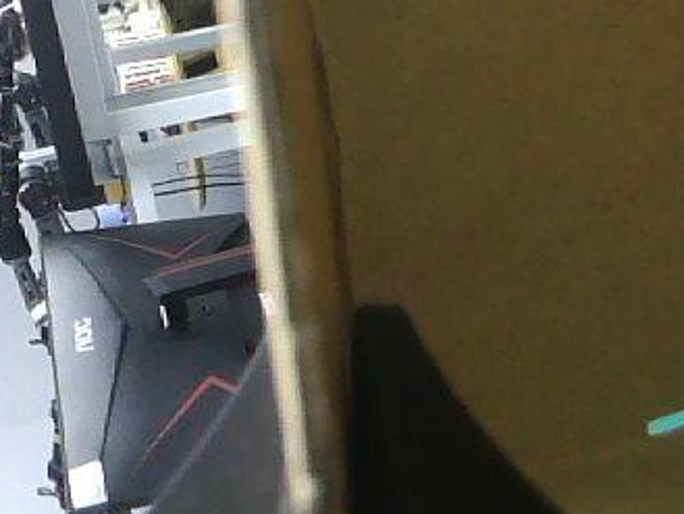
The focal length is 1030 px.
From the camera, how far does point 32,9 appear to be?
1.68 m

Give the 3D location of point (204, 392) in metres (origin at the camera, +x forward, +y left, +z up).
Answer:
(1.539, 0.200, -0.194)

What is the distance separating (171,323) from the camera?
1.63 meters

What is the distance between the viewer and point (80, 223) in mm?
2095

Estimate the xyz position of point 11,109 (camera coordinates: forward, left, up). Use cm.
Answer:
(206.7, 67.1, 29.9)

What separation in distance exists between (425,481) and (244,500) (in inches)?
0.55

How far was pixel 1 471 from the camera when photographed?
318.7 cm

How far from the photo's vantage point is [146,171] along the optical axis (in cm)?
204.4

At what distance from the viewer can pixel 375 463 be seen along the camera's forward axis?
0.09 metres

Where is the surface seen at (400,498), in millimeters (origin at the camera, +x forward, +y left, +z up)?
(82, -4, -18)

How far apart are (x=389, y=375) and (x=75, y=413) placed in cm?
148.0

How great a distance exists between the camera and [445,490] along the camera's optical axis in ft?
0.27

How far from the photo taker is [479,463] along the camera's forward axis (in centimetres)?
8.7

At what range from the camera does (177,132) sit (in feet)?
6.79

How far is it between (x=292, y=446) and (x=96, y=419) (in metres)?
1.47
